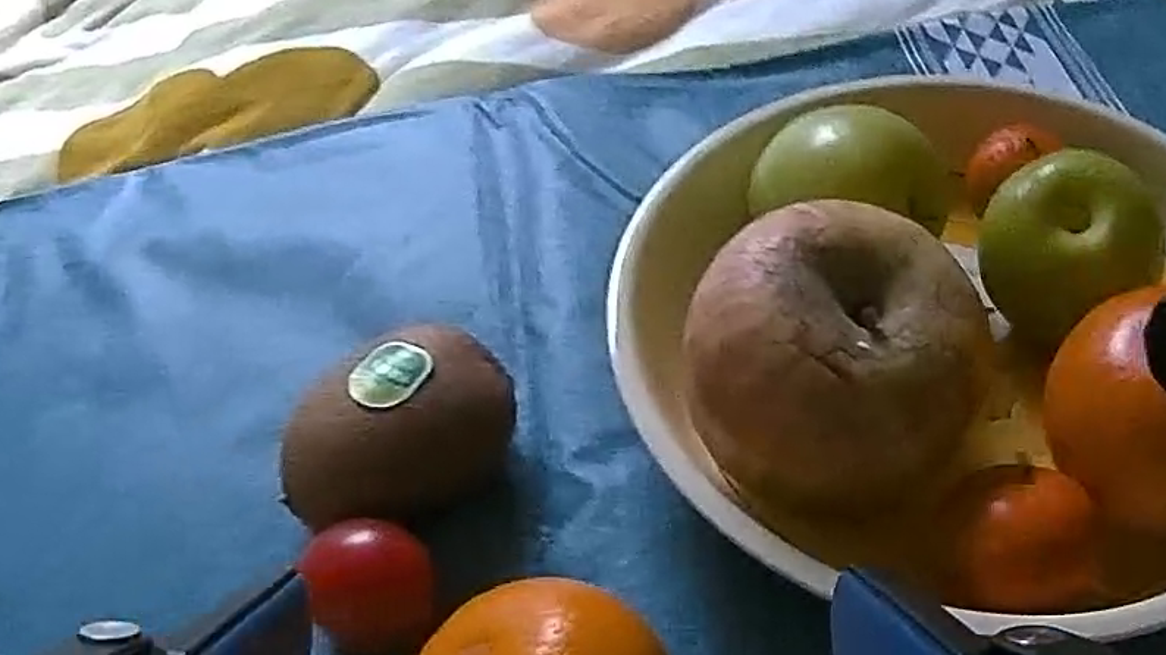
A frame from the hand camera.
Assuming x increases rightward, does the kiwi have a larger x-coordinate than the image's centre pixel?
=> no
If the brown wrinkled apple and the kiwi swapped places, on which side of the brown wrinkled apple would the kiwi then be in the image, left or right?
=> right
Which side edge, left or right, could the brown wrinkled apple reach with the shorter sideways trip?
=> right
